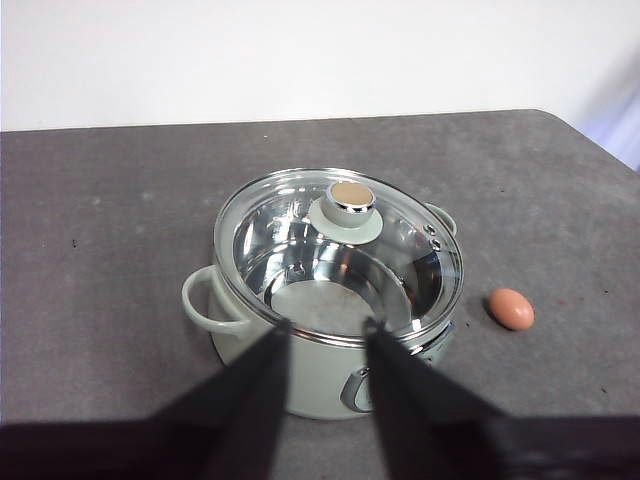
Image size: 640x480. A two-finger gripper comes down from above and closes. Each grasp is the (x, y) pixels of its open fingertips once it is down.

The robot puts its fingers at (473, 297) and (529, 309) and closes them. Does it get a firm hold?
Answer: Yes

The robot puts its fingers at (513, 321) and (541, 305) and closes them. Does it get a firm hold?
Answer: No

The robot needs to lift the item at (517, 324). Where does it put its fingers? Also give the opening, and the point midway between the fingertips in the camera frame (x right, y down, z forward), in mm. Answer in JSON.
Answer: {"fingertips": [[480, 316], [537, 317]], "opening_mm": 79, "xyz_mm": [228, 96, 572]}

